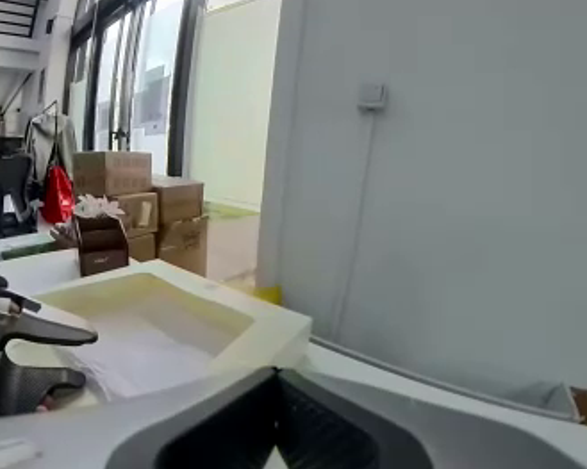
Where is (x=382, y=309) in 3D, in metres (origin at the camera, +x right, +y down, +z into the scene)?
(0.293, 0.244, 0.845)

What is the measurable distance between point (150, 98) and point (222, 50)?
2.386 feet

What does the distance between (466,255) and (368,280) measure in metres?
0.308

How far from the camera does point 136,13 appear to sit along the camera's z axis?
1.692 m

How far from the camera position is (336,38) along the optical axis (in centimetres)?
78.0

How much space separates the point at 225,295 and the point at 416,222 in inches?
24.06

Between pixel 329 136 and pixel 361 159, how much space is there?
134 mm

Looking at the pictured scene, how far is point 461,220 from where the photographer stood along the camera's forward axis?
0.696 meters

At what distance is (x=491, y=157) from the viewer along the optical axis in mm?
631

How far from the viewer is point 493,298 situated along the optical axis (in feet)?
2.210

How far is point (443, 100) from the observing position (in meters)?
0.668

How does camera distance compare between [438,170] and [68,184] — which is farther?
[68,184]

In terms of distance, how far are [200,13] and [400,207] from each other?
5.866 ft

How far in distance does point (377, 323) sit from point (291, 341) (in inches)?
25.90

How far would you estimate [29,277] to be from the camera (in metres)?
0.411

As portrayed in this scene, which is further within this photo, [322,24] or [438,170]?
[322,24]

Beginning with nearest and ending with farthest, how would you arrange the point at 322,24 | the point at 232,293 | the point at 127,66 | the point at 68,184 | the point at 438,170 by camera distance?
the point at 232,293
the point at 438,170
the point at 322,24
the point at 127,66
the point at 68,184

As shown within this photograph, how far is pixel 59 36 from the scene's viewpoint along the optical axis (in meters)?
2.274

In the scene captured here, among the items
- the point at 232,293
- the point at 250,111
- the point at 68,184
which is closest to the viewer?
the point at 232,293

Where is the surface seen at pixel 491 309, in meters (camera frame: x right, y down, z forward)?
(0.580, 0.215, 0.679)

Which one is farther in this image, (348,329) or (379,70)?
(348,329)

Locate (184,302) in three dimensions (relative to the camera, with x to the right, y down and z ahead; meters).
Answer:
(-0.159, 0.100, 0.371)

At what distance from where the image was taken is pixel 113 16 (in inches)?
74.25
